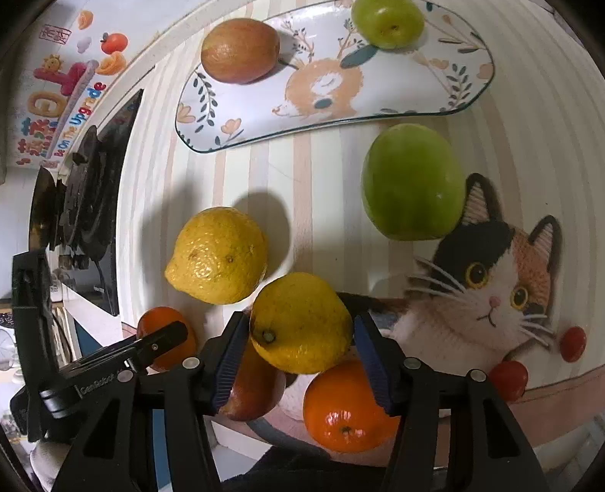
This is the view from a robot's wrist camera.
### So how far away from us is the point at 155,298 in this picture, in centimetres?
~23.1 centimetres

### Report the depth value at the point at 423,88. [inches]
~4.8 inches

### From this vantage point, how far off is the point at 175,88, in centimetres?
~24.4 centimetres

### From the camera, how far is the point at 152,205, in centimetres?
~23.8 centimetres

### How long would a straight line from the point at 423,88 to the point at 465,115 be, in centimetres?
~3.6 centimetres

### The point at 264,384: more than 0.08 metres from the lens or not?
yes

